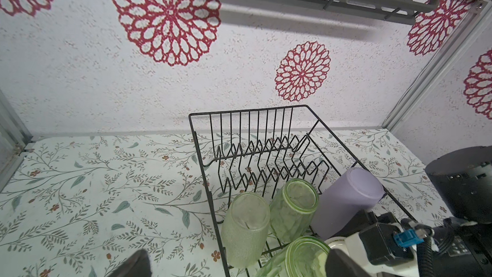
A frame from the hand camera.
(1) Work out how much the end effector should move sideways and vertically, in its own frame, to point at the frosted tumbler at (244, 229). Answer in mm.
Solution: The alignment correction needed for the frosted tumbler at (244, 229) in the tool frame is 7 millimeters right and 114 millimeters down.
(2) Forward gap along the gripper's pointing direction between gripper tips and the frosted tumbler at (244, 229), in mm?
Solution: Counting only the direction the gripper points, the frosted tumbler at (244, 229) is ahead of the jaw tips by 121 millimeters.
